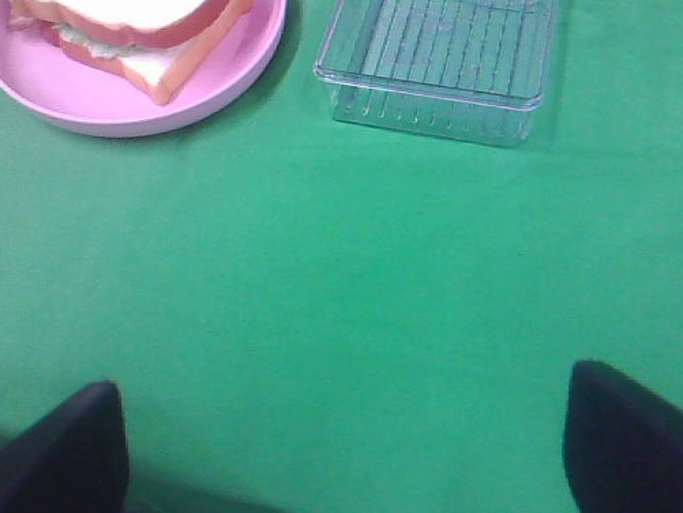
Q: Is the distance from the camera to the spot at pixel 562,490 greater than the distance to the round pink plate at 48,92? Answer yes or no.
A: No.
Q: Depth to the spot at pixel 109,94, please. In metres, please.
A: 0.433 metres.
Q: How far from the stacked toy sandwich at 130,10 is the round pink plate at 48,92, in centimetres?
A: 7.4 centimetres.
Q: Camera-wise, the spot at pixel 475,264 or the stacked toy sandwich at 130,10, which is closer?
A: The spot at pixel 475,264.
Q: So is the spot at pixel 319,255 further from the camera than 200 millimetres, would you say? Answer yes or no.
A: Yes.
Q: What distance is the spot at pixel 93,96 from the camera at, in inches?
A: 17.0 inches.
